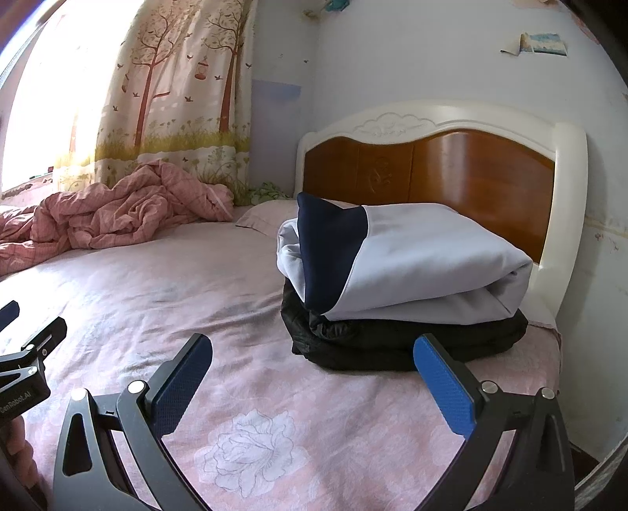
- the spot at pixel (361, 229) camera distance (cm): 27.7
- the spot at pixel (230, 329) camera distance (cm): 30.1
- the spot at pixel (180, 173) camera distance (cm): 86.6
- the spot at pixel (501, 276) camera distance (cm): 18.6
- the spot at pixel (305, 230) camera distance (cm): 25.1
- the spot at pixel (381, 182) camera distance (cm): 88.9
